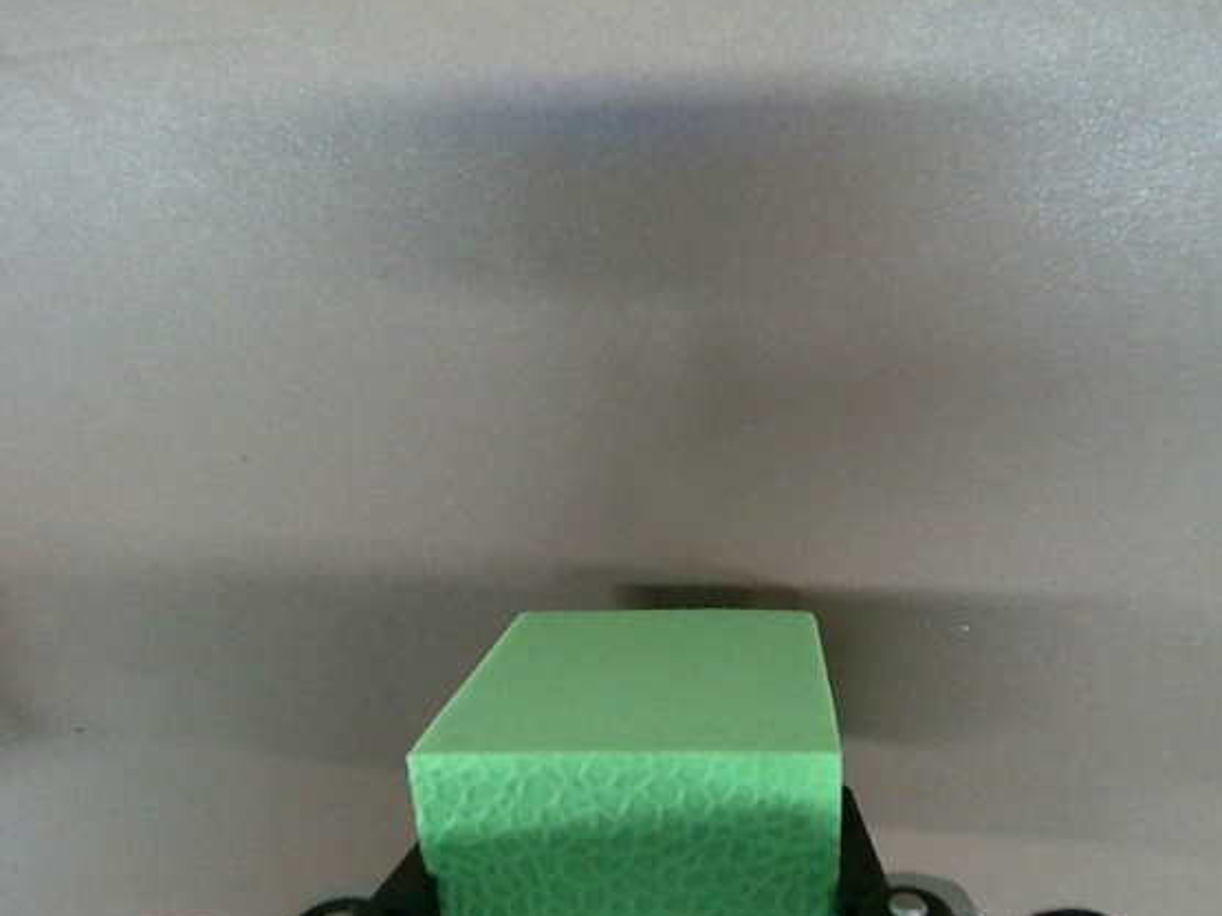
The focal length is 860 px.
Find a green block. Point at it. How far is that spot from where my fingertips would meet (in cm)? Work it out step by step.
Where the fingertips would meet: at (653, 818), depth ~ 16.4 cm
Green block: at (628, 778), depth ~ 12.0 cm
Ahead = object depth - fingertip depth = 12.0 - 16.4 = -4.4 cm
Right of the fingertips ~ -0.1 cm
Down from the fingertips ~ -2.2 cm
Distance = sqrt(ahead**2 + right**2 + down**2) = sqrt((-4.4)**2 + (-0.1)**2 + (-2.2)**2) = 4.9 cm
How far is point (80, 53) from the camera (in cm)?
17.6
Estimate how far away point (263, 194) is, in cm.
17.9
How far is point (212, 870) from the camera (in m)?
0.26
